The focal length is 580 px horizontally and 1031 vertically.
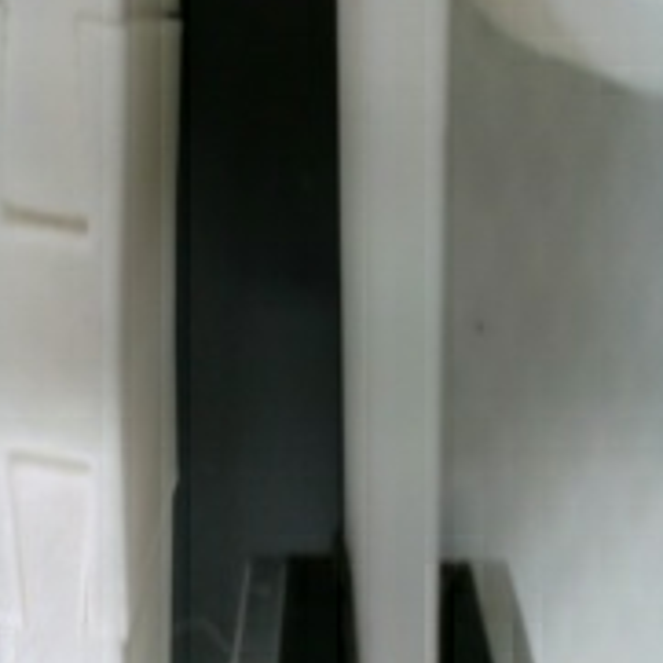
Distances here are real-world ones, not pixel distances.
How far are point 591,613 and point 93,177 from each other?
82mm

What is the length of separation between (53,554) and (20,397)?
0.01m

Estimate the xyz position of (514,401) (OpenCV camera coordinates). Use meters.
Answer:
(0.027, 0.006, 0.085)

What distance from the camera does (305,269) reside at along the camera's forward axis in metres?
0.11

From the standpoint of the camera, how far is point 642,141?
3.11 inches

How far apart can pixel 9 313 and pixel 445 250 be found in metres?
0.06

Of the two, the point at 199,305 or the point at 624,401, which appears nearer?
the point at 624,401

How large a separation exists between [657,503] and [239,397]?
72 millimetres

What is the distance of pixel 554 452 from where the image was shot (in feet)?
0.28

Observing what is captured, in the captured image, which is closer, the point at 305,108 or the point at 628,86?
the point at 628,86

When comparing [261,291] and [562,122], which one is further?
[261,291]

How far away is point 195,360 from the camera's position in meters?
0.11

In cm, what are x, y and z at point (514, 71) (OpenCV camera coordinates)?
(2.5, -2.0, 7.8)

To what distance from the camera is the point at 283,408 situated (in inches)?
4.41

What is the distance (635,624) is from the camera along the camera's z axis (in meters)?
0.09

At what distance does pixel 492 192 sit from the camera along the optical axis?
0.08 metres

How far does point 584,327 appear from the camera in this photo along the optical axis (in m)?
0.08
